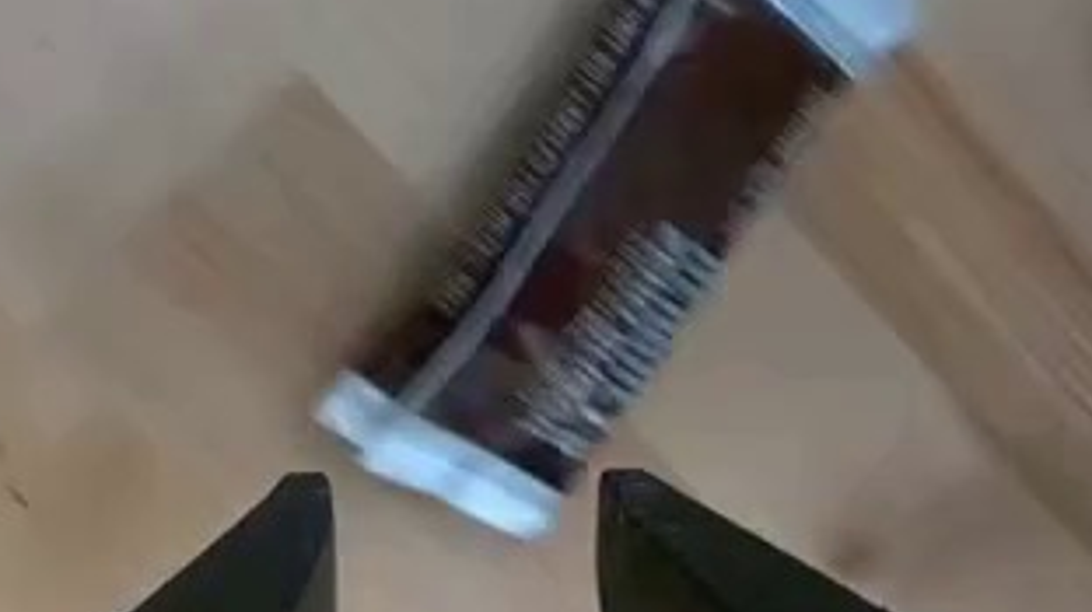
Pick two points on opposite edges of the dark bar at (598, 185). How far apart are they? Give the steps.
Real span ~ 2.7 cm
Edge pixels: (527, 133), (719, 274)
Span in pixels = sqrt((719 - 527)**2 + (274 - 133)**2) = 238 px
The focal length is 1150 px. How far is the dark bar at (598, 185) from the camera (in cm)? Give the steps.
Depth = focal length * real span / span in pixels = 1150 * 2.7 / 238 = 13.0 cm
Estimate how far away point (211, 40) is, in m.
0.13
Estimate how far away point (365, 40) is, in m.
0.13
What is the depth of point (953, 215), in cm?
14.3
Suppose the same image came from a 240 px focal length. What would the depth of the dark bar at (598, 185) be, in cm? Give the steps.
Depth = focal length * real span / span in pixels = 240 * 2.7 / 238 = 2.7 cm
